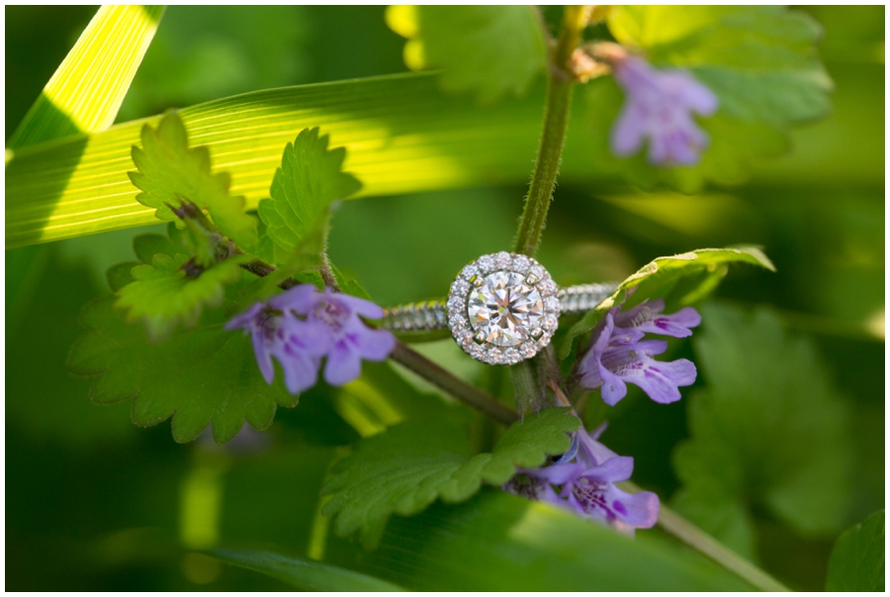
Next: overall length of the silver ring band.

2.1 centimeters

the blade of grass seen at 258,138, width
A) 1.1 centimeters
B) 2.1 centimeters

A)

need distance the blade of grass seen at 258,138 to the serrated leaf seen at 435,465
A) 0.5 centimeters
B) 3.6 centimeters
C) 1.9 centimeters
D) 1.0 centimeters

B)

